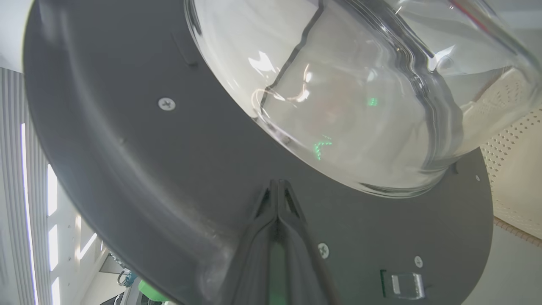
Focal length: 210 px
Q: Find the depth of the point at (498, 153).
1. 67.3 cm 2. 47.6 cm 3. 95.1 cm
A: 2
